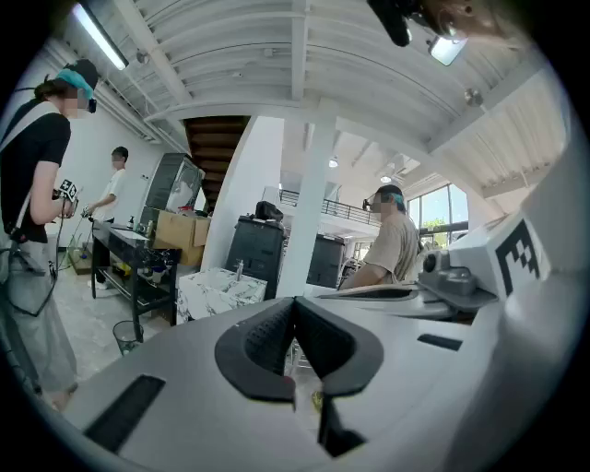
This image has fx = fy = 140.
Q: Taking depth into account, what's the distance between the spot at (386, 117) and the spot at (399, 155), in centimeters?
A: 435.2
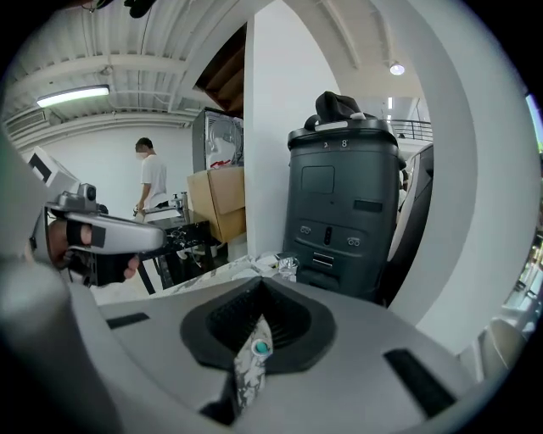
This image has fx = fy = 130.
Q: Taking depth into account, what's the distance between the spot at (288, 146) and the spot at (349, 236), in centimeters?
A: 52.8
